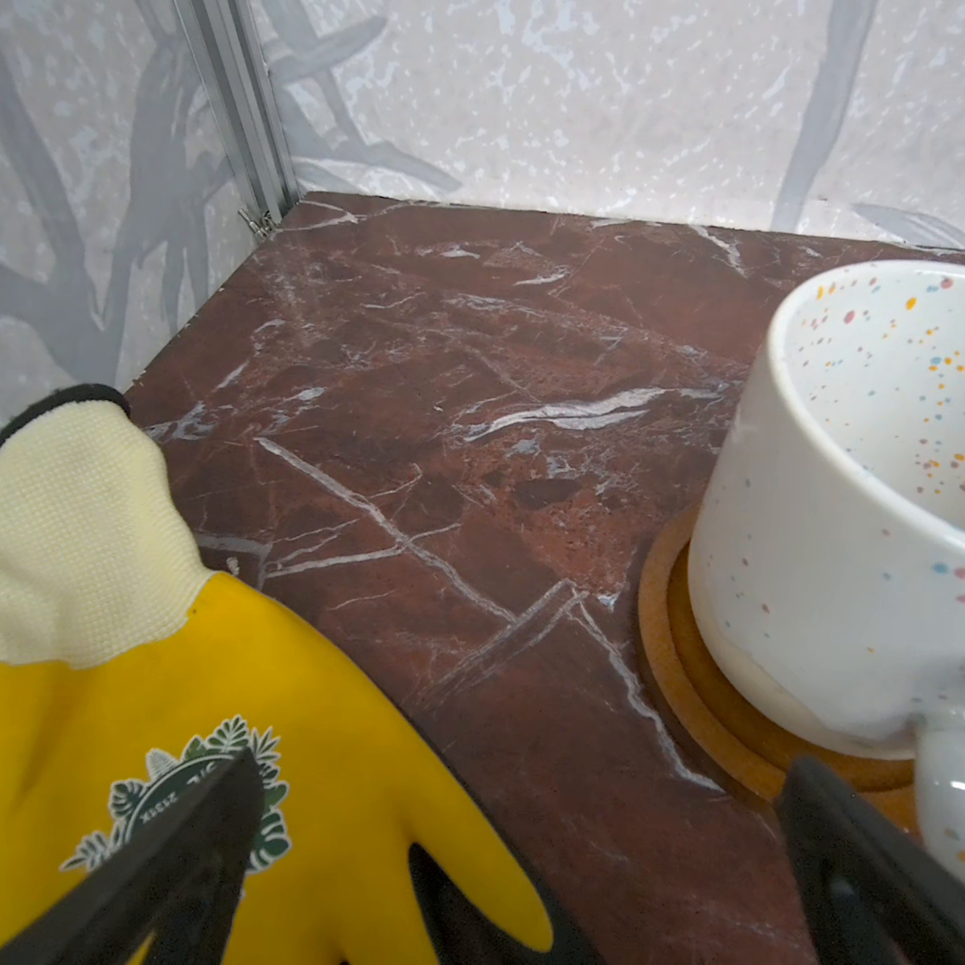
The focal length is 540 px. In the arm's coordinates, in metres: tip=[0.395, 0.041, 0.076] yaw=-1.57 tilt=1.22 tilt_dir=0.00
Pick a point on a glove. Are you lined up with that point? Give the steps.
Glove: pixel (216, 668)
Where the gripper would land if lowered vertically: (515, 854)
Error right in the picture ≈ -0.082 m
Error up in the picture ≈ 0.039 m
Picture right, in the arm's axes = (cos(yaw), sin(yaw)) = (cos(-1.57), sin(-1.57)) = (0.001, -1.000)
Picture up, in the arm's axes = (-sin(yaw), cos(yaw)) = (1.000, 0.001)
Move = error right × picture right + error up × picture up = -0.082 × (0.001, -1.000) + 0.039 × (1.000, 0.001) = (0.039, 0.082) m
Target = tip + move = (0.395, 0.041) + (0.039, 0.082) = (0.434, 0.123) m
Distance to move = √(0.039² + 0.082²) = 0.091 m
Lined up (within 0.02 m)? 0.091 ≥ 0.02, so no
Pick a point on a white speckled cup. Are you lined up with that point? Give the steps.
White speckled cup: pixel (920, 544)
Where the gripper would land if lowered vertically: (515, 854)
Error right in the picture ≈ 0.065 m
Error up in the picture ≈ 0.024 m
Picture right, in the arm's axes = (cos(yaw), sin(yaw)) = (cos(-1.57), sin(-1.57)) = (0.001, -1.000)
Picture up, in the arm's axes = (-sin(yaw), cos(yaw)) = (1.000, 0.001)
Move = error right × picture right + error up × picture up = 0.065 × (0.001, -1.000) + 0.024 × (1.000, 0.001) = (0.024, -0.065) m
Target = tip + move = (0.395, 0.041) + (0.024, -0.065) = (0.419, -0.024) m
Distance to move = √(0.024² + (-0.065)²) = 0.069 m
Lined up (within 0.02 m)? 0.069 ≥ 0.02, so no
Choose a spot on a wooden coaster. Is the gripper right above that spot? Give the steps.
Wooden coaster: pixel (684, 702)
Where the gripper would land if lowered vertically: (515, 854)
Error right in the picture ≈ 0.050 m
Error up in the picture ≈ 0.037 m
Picture right, in the arm's axes = (cos(yaw), sin(yaw)) = (cos(-1.57), sin(-1.57)) = (0.001, -1.000)
Picture up, in the arm's axes = (-sin(yaw), cos(yaw)) = (1.000, 0.001)
Move = error right × picture right + error up × picture up = 0.050 × (0.001, -1.000) + 0.037 × (1.000, 0.001) = (0.037, -0.050) m
Target = tip + move = (0.395, 0.041) + (0.037, -0.050) = (0.432, -0.009) m
Distance to move = √(0.037² + (-0.050)²) = 0.062 m
Lined up (within 0.02 m)? 0.062 ≥ 0.02, so no
